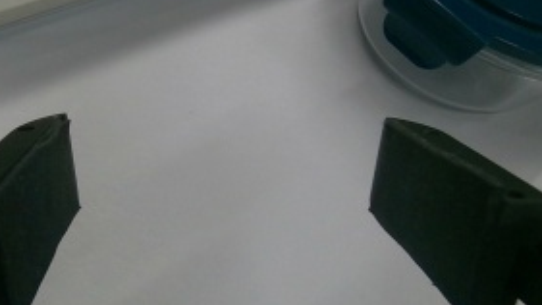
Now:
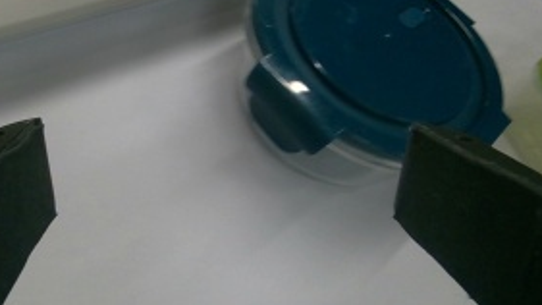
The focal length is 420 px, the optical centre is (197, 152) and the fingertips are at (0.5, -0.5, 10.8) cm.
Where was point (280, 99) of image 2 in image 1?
[424, 10]
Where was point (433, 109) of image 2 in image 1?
out of view
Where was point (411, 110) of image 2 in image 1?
out of view
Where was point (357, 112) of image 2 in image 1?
[505, 21]
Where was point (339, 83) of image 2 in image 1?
out of view
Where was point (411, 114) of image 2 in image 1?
out of view
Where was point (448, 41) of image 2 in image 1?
out of view
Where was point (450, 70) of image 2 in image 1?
out of view
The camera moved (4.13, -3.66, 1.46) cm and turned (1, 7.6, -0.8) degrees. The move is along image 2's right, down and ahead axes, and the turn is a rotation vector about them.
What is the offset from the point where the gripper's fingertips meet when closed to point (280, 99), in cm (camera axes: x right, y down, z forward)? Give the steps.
In image 1: (424, 10)
Lens distortion: small
Corrected for the turn = (424, 10) rotated by (-1, -7.6, 0.8) degrees = (357, 29)
Disparity in x = 357 − 280 = 77 px
Pixels from centre = 357 − 197 = 160 px
Depth = (focal length × move right − pixels from centre × move ahead) ÷ disparity = (420 × 4.13 − 160 × 1.46) ÷ 77 = (1734.6 − 233.6) ÷ 77 = 1501 ÷ 77 = 19.5 cm
Right of the camera = (x − centre x) × depth ÷ focal length = (280 − 197) × 19.5 ÷ 420 = 3.9 cm
Down from the camera = (y − centre y) × depth ÷ focal length = (99 − 152) × 19.5 ÷ 420 = -2.5 cm
Offset = (right, down, depth) − fingertips = (3.9, -2.5, 19.5) − (0.5, -0.5, 10.8) = (3.4, -2.0, 8.7) cm
Between the fingers? no
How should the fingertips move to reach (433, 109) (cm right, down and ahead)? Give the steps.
In image 1: out of view, so can't triangulate
Estimated depth ≈ 20.6 cm
Right of the camera ≈ 11.7 cm
Down from the camera ≈ -2.2 cm
Offset = (right, down, depth) − fingertips = (11.7, -2.2, 20.6) − (0.5, -0.5, 10.8) = (11.2, -1.7, 9.8) cm
Between the fingers? no
